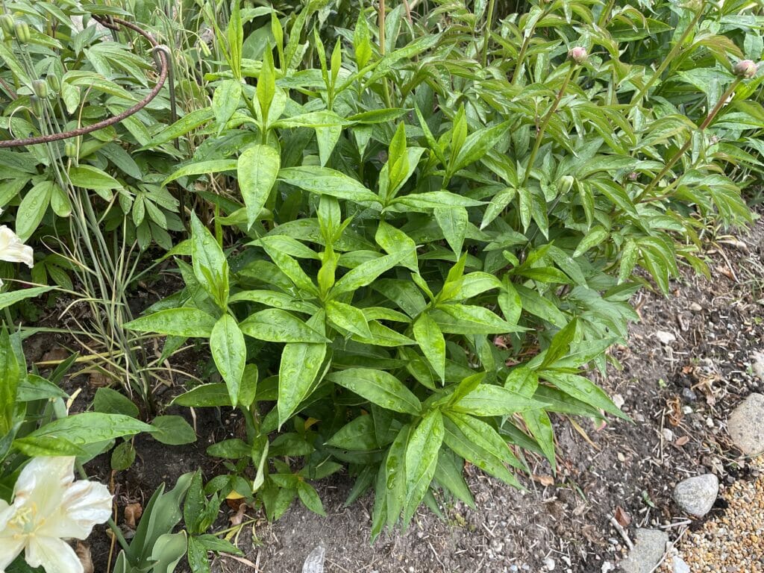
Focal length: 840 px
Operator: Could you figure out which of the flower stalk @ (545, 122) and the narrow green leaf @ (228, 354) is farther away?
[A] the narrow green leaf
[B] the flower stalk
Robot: B
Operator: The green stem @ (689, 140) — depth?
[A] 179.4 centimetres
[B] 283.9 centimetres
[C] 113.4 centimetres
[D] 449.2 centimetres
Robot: C
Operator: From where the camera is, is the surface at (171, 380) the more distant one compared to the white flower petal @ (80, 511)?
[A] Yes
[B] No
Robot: A
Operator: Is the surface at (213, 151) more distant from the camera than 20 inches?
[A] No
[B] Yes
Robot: B
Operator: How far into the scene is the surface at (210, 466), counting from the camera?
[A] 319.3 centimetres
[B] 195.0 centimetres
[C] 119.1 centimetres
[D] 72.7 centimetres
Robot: C
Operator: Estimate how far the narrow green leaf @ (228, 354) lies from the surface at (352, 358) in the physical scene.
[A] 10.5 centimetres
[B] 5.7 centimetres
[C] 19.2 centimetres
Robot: C
